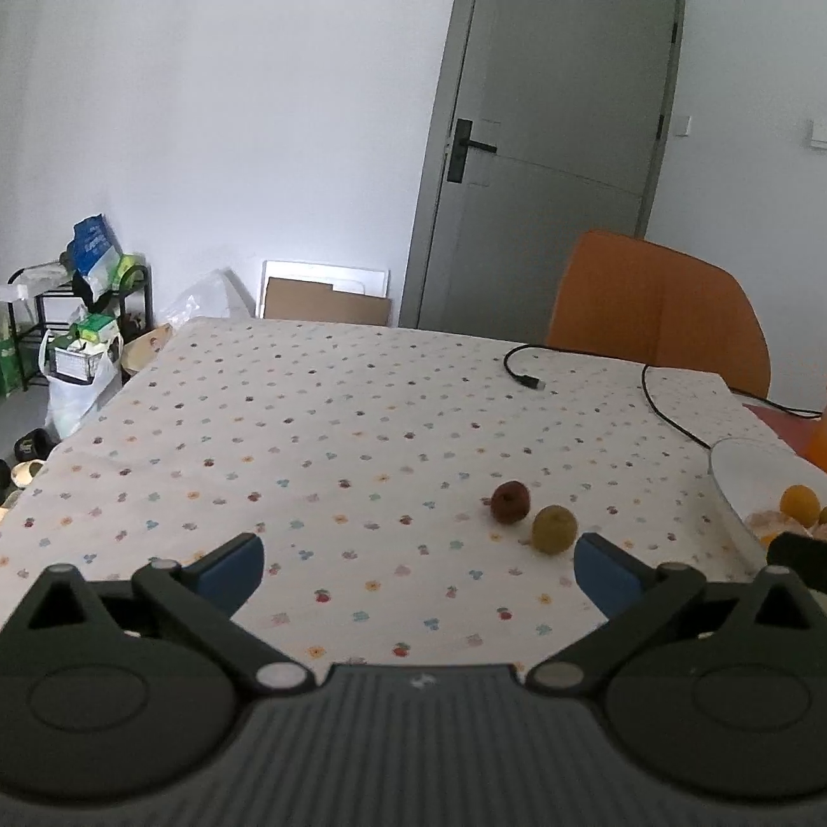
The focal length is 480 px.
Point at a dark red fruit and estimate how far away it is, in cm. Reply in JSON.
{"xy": [511, 500], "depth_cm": 27.4}
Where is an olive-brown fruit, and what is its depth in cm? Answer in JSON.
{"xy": [555, 530], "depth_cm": 25.6}
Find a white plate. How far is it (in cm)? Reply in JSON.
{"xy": [751, 464], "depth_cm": 34.5}
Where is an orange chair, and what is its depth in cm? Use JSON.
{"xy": [661, 306], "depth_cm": 76.0}
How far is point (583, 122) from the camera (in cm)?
138.9
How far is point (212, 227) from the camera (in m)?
1.492
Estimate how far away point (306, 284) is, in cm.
158.5
